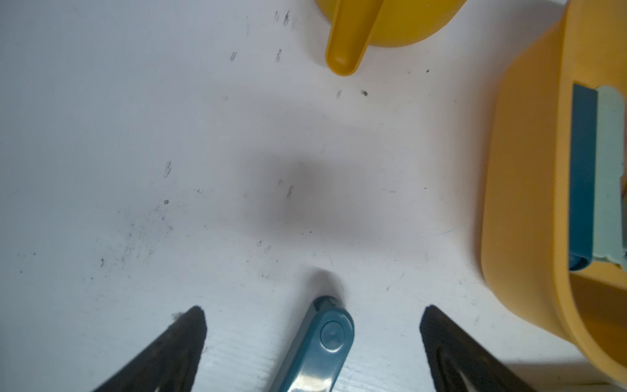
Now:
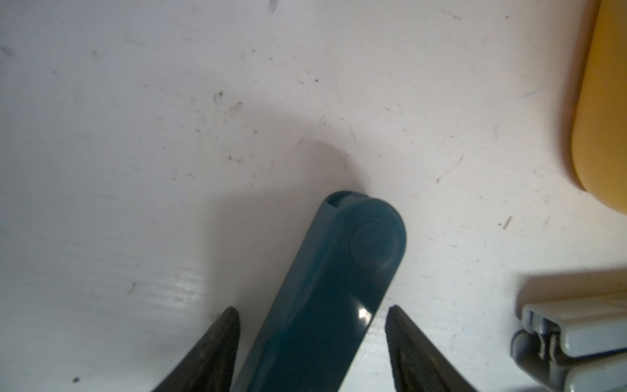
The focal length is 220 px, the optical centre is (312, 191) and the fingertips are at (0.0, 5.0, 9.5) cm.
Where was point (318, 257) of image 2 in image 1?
[304, 340]
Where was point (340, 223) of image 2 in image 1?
[316, 320]
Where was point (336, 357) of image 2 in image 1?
out of view
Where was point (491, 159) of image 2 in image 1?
[425, 274]
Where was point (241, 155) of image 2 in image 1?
[268, 274]
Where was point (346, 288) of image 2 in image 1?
[318, 360]
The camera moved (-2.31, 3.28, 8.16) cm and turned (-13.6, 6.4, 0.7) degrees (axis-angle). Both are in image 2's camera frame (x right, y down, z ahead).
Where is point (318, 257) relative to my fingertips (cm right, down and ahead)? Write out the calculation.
In image 1: (304, 340)
Lens distortion: small
Without the rotation = (304, 340) rotated by (13.6, -6.4, -0.7) degrees = (283, 274)
Parallax in x = 283 − 318 = -35 px
Pixels from centre = 283 − 312 = -29 px
Depth = (focal length × move right − pixels from centre × move ahead) ÷ parallax = (220 × (-2.31) − (-29) × 8.16) ÷ (-35) = (-508.2 − (-236.64)) ÷ (-35) = -271.56 ÷ (-35) = 7.8 cm
Right of the camera = (x − centre x) × depth ÷ focal length = (318 − 312) × 7.8 ÷ 220 = 0.2 cm
Down from the camera = (y − centre y) × depth ÷ focal length = (257 − 191) × 7.8 ÷ 220 = 2.3 cm
From the fingertips = (right, down, depth) − fingertips = (0.2, 2.3, 7.8) − (0.0, 5.0, 9.5) = (0.2, -2.7, -1.7) cm
Between the fingers? no
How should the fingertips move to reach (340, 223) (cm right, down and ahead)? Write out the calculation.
In image 1: (316, 320)
Lens distortion: small
Without the rotation = (316, 320) rotated by (13.6, -6.4, -0.7) degrees = (293, 258)
Parallax in x = 293 − 340 = -47 px
Pixels from centre = 293 − 312 = -19 px
Depth = (focal length × move right − pixels from centre × move ahead) ÷ parallax = (220 × (-2.31) − (-19) × 8.16) ÷ (-47) = (-508.2 − (-155.04)) ÷ (-47) = -353.16 ÷ (-47) = 7.5 cm
Right of the camera = (x − centre x) × depth ÷ focal length = (340 − 312) × 7.5 ÷ 220 = 1.0 cm
Down from the camera = (y − centre y) × depth ÷ focal length = (223 − 191) × 7.5 ÷ 220 = 1.1 cm
From the fingertips = (right, down, depth) − fingertips = (1.0, 1.1, 7.5) − (0.0, 5.0, 9.5) = (1.0, -3.9, -2.0) cm
Between the fingers? no
